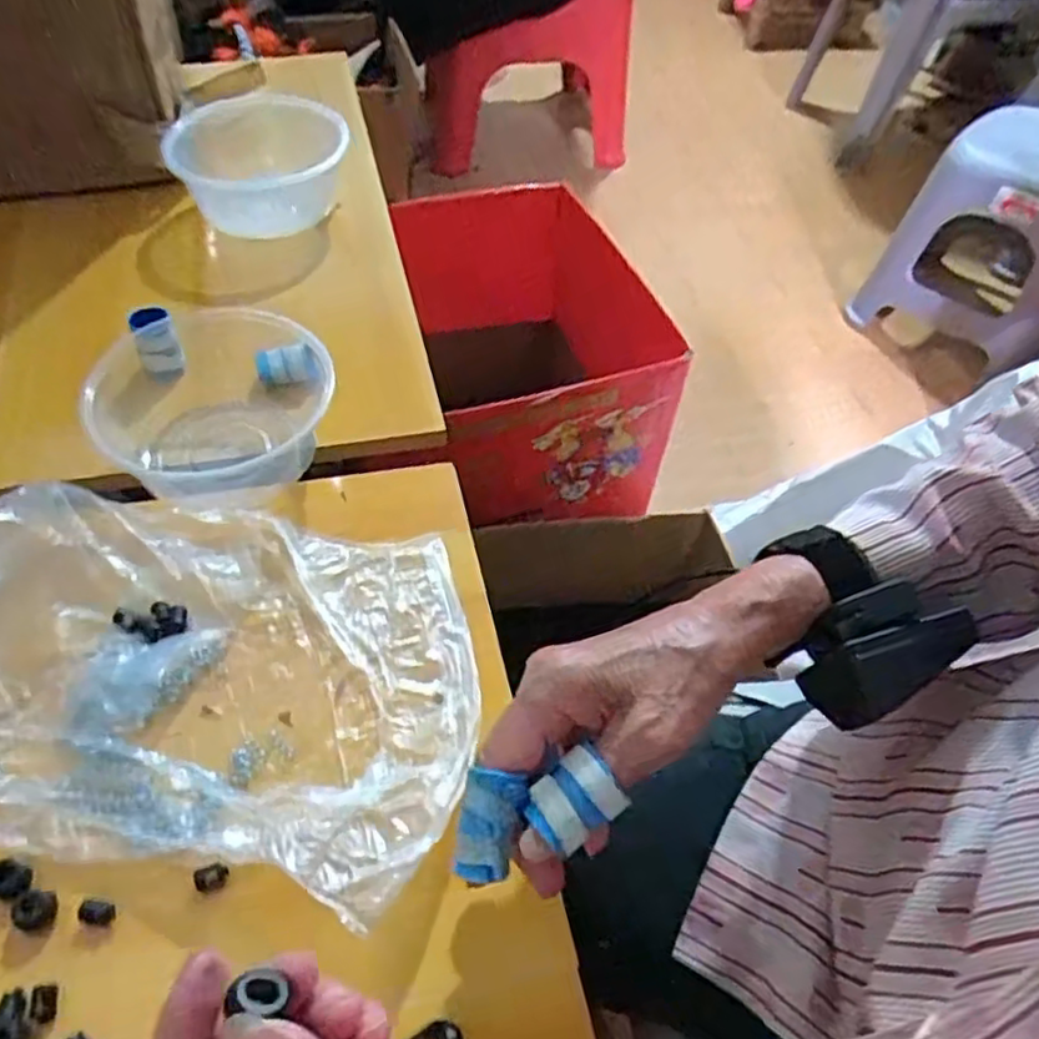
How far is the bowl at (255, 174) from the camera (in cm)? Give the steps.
Opposite edges: (160, 146), (349, 146)
True span: about 15.9 cm
Span in the image = 349 - 160 = 189 px
Focal length: about 800 px
Distance from the camera = focal length * true span / span in the image = 800 * 15.9 / 189 = 67.3 cm
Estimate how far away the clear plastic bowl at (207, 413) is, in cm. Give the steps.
Opposite edges: (79, 398), (332, 398)
True span: about 16.1 cm
Span in the image = 332 - 79 = 253 px
Distance from the camera = focal length * true span / span in the image = 800 * 16.1 / 253 = 50.9 cm
